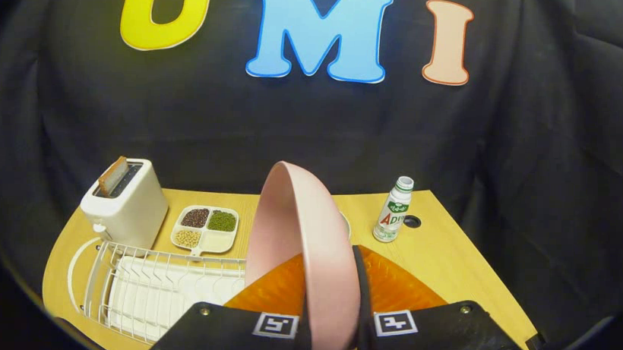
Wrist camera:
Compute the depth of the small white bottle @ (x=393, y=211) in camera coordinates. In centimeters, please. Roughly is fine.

52 cm

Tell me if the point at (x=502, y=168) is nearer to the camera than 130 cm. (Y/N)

Y

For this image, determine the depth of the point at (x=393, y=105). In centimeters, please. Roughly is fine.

63 cm

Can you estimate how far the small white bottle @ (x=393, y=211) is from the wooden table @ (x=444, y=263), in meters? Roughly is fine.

0.22 m

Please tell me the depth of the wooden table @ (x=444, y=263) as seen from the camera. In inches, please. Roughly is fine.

20 in

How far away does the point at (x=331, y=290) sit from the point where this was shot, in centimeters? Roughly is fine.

9 cm

